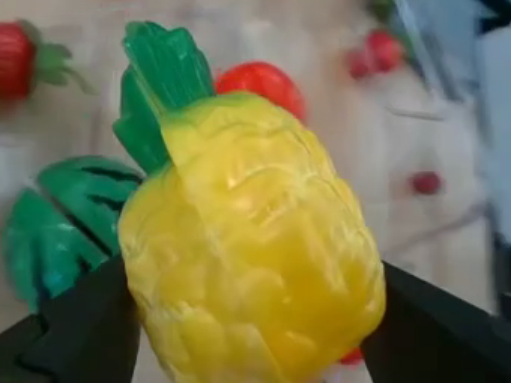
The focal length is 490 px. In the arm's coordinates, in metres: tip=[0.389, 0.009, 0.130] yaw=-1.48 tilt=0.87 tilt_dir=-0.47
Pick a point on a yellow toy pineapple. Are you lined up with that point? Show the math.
Yellow toy pineapple: at (254, 269)
Going straight down, the gripper lands at: (245, 274)
Gap right in the image ≈ -0.023 m
Gap up in the image ≈ -0.006 m
Image right, in the arm's axes = (cos(yaw), sin(yaw)) = (cos(-1.48), sin(-1.48)) = (0.091, -0.996)
Image up, in the arm's axes = (-sin(yaw), cos(yaw)) = (0.996, 0.091)
Move = gap right × image right + gap up × image up = -0.023 × (0.091, -0.996) + (-0.006) × (0.996, 0.091) = (-0.008, 0.022) m
Goal = tip + move = (0.389, 0.009) + (-0.008, 0.022) = (0.381, 0.031) m
Distance to move = √((-0.008)² + 0.022²) = 0.023 m
Lined up (within 0.02 m)? 0.023 ≥ 0.02, so no
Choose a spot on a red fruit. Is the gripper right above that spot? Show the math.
Red fruit: at (254, 77)
Going straight down, the gripper lands at: (245, 274)
Gap right in the image ≈ 0.069 m
Gap up in the image ≈ 0.120 m
Image right, in the arm's axes = (cos(yaw), sin(yaw)) = (cos(-1.48), sin(-1.48)) = (0.091, -0.996)
Image up, in the arm's axes = (-sin(yaw), cos(yaw)) = (0.996, 0.091)
Move = gap right × image right + gap up × image up = 0.069 × (0.091, -0.996) + 0.120 × (0.996, 0.091) = (0.126, -0.058) m
Goal = tip + move = (0.389, 0.009) + (0.126, -0.058) = (0.515, -0.049) m
Distance to move = √(0.126² + (-0.058)²) = 0.139 m
Lined up (within 0.02 m)? 0.139 ≥ 0.02, so no
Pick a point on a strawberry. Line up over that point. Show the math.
Strawberry: at (27, 59)
Going straight down, the gripper lands at: (245, 274)
Gap right in the image ≈ -0.038 m
Gap up in the image ≈ 0.097 m
Image right, in the arm's axes = (cos(yaw), sin(yaw)) = (cos(-1.48), sin(-1.48)) = (0.091, -0.996)
Image up, in the arm's axes = (-sin(yaw), cos(yaw)) = (0.996, 0.091)
Move = gap right × image right + gap up × image up = -0.038 × (0.091, -0.996) + 0.097 × (0.996, 0.091) = (0.093, 0.047) m
Goal = tip + move = (0.389, 0.009) + (0.093, 0.047) = (0.482, 0.056) m
Distance to move = √(0.093² + 0.047²) = 0.104 m
Already lined up (within 0.02 m)? 0.104 ≥ 0.02, so no
